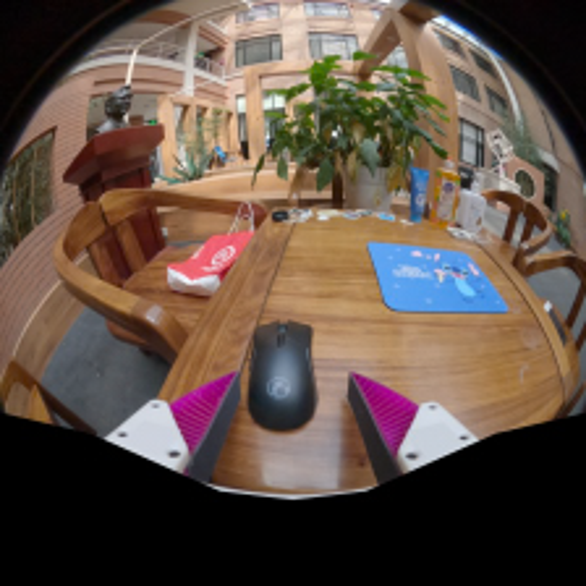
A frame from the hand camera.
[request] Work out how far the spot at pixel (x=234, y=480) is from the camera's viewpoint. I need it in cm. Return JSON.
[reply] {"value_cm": 13.0}
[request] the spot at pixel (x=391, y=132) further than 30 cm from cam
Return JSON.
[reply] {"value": true}
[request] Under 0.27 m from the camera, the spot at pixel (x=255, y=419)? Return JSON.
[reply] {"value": true}
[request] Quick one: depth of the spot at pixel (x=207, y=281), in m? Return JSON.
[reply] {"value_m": 0.536}
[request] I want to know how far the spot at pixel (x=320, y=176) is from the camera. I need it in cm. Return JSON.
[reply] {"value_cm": 85.4}
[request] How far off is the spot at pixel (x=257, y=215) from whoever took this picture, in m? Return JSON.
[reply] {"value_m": 0.755}
